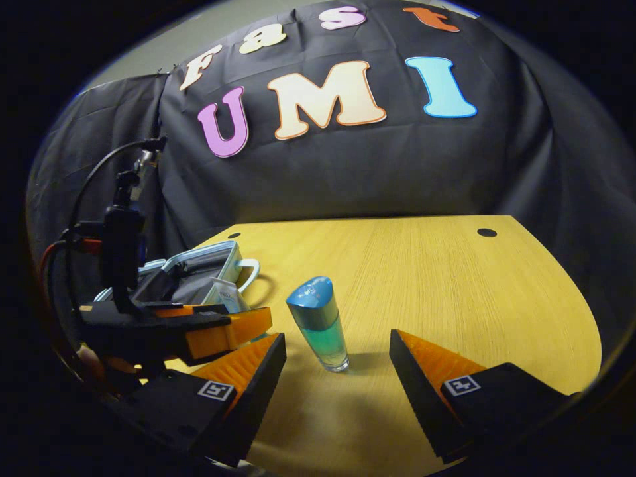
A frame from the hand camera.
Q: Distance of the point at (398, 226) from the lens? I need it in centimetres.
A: 55.7cm
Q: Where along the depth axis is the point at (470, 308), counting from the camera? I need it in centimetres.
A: 23.9cm
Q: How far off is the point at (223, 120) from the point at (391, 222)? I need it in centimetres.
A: 78.5cm
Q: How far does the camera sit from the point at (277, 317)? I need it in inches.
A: 13.2in
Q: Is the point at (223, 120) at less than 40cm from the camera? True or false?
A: false
